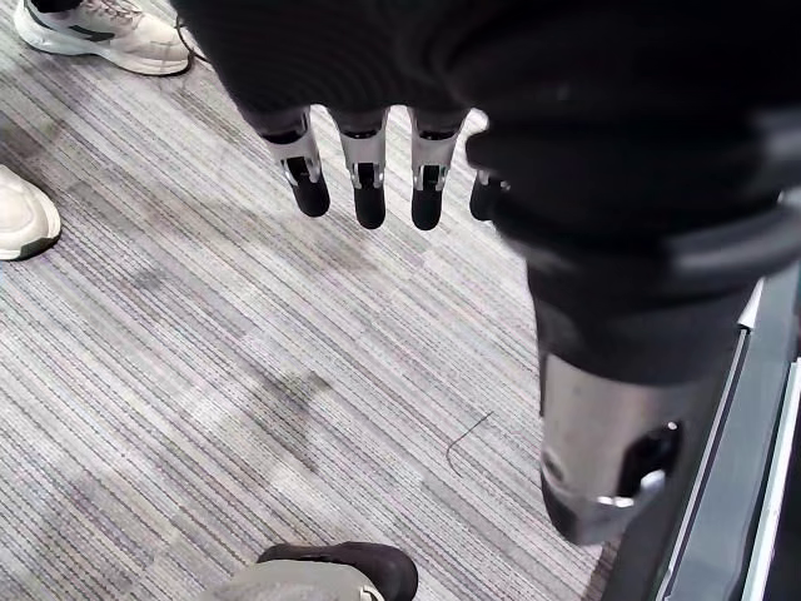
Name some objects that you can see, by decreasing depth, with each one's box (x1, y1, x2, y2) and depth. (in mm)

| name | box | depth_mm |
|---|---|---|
| white sneaker | [14, 0, 189, 75] | 617 |
| white sneaker | [0, 165, 61, 260] | 492 |
| dark brown shoe | [258, 542, 418, 601] | 414 |

